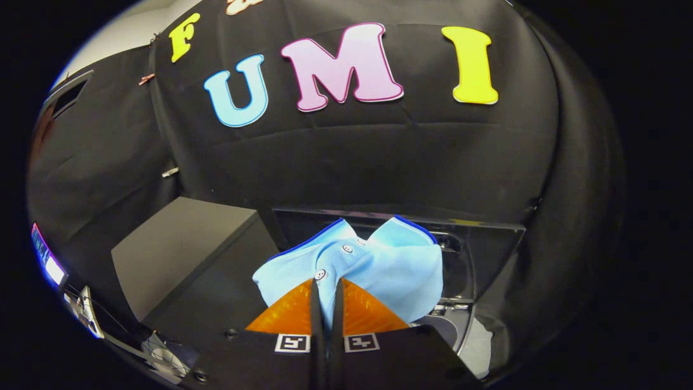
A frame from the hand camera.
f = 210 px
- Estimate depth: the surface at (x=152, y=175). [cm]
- Roughly 76.4 cm from the viewpoint.
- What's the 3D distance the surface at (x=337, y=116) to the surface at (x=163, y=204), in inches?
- ~43.3 in
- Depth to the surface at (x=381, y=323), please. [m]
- 0.081 m from the camera.
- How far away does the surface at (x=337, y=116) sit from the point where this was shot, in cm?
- The depth is 62.5 cm.
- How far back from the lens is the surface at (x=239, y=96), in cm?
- Its depth is about 64.6 cm.
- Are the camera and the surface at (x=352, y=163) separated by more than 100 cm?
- Nope
